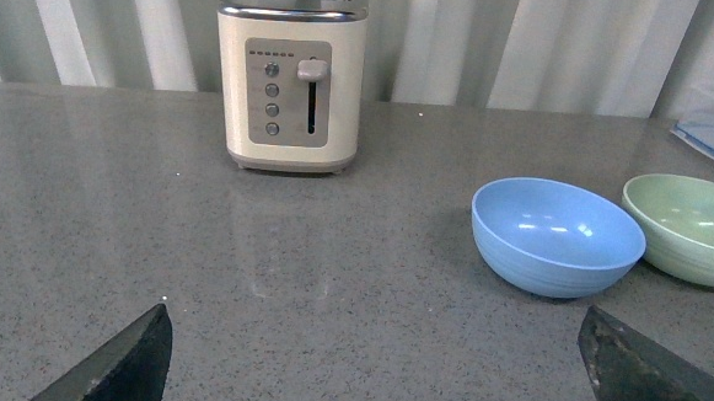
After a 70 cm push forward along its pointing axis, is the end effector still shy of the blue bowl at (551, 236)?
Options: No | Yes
No
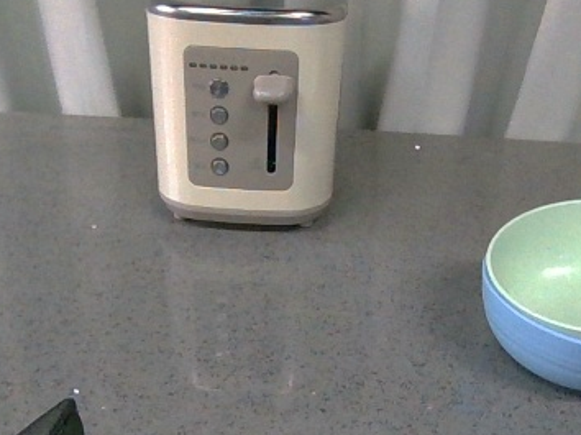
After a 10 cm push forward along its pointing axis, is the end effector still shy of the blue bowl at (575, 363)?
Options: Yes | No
Yes
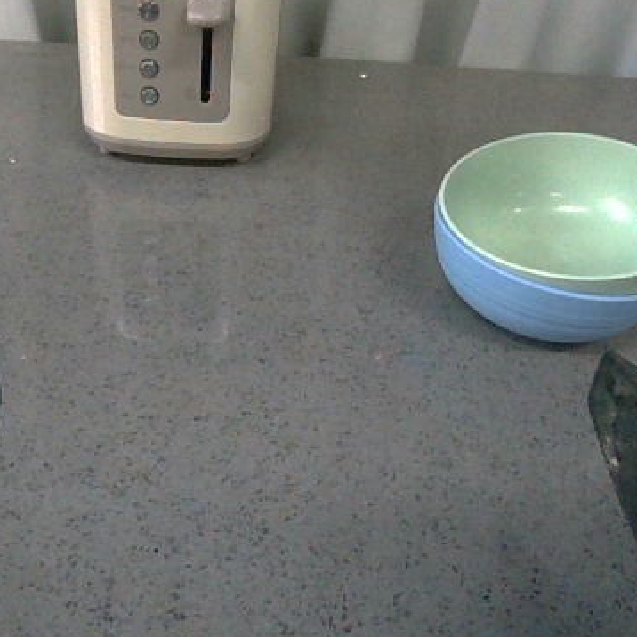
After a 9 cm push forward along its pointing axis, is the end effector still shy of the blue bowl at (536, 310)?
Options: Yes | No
Yes
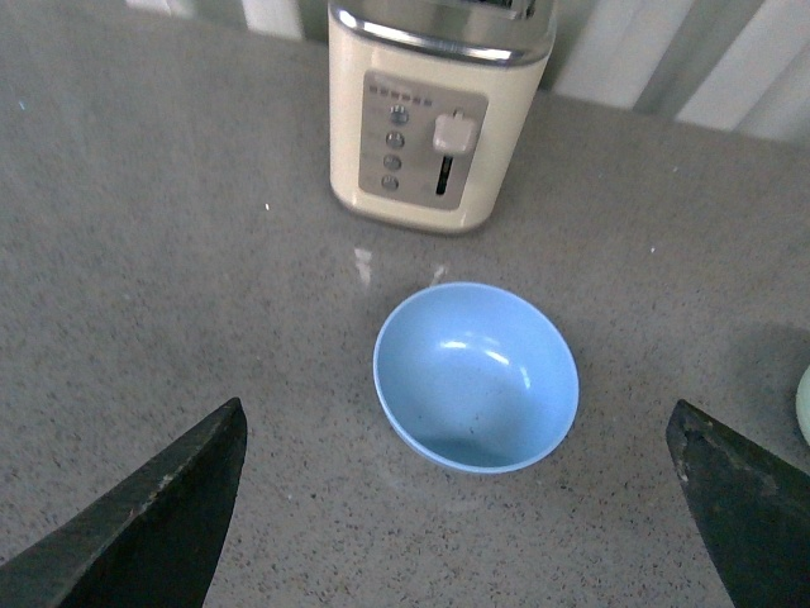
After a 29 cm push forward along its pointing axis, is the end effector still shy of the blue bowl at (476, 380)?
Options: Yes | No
No
